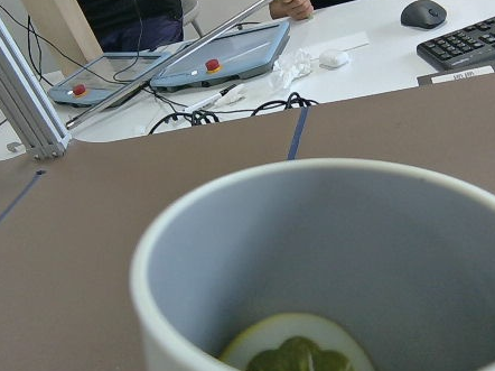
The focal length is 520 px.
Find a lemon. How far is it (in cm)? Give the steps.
Location: (297, 350)
Edge pixels: (237, 336), (371, 364)
Apparent span = sqrt((371 - 237)^2 + (364 - 336)^2) = 137 px
True span ≈ 3.3 cm
Depth = focal length * true span / apparent span = 520 * 3.3 / 137 = 12.5 cm
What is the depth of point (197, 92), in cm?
110.1
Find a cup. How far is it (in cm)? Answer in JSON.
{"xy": [438, 277], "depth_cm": 12.0}
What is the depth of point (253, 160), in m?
0.62
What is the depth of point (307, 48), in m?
1.14
